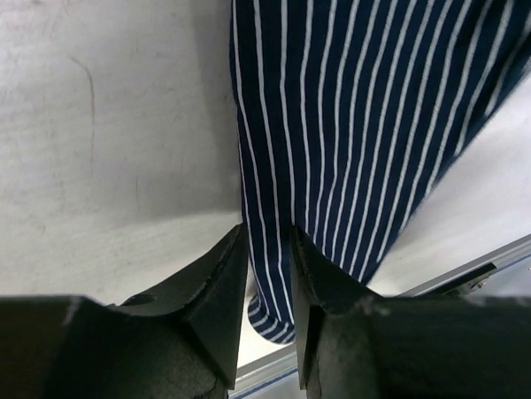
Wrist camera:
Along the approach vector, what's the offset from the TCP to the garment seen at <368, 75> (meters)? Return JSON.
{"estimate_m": 0.032}

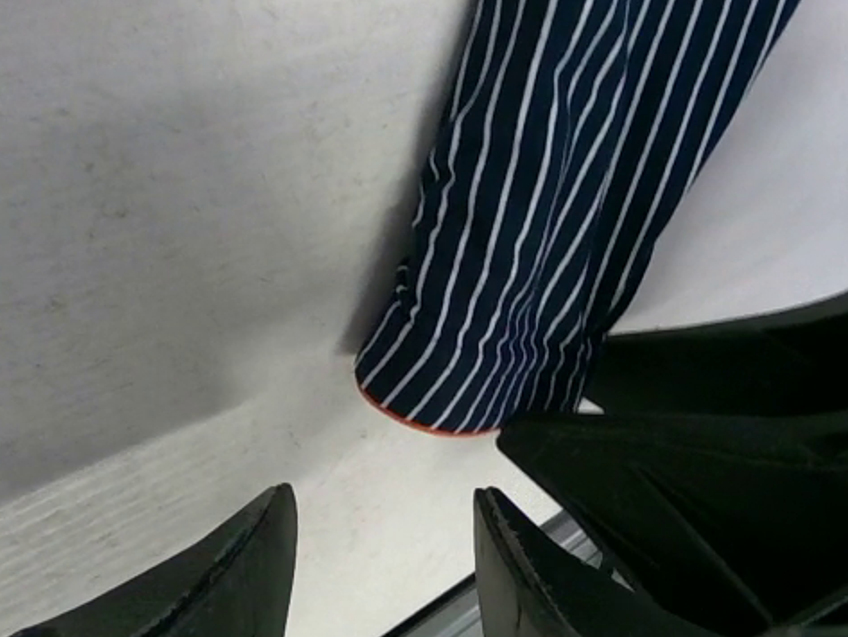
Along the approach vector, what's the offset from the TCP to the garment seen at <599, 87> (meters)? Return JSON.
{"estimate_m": 0.074}

